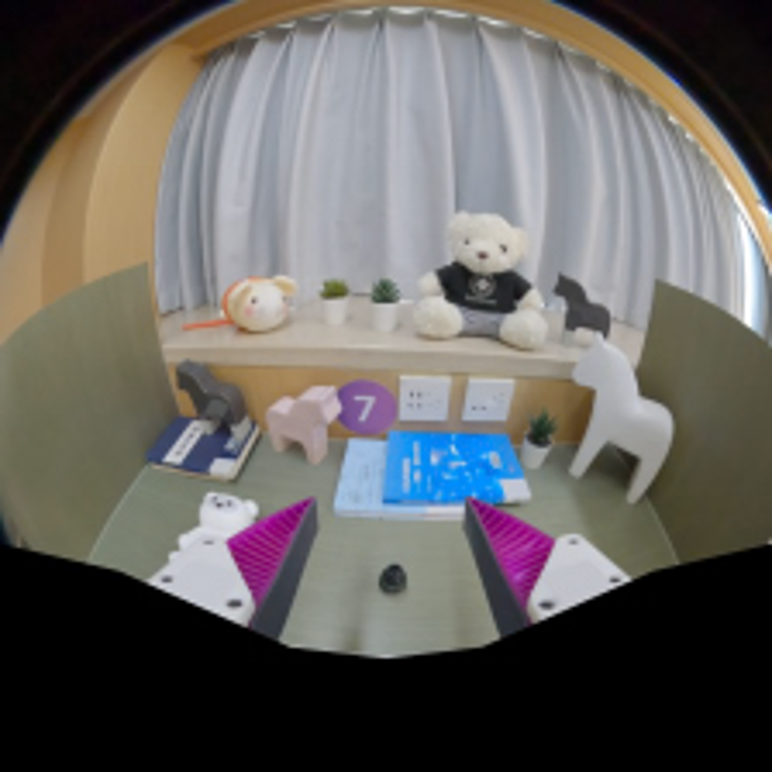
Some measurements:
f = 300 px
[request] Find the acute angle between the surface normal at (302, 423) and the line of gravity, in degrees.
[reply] 88°
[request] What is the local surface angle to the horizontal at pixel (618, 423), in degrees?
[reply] 89°
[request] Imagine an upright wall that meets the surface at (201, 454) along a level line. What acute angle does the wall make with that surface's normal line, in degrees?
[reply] 1°
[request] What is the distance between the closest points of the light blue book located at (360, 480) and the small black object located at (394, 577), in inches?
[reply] 4.7 in
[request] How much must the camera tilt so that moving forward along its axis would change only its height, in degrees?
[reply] 62°
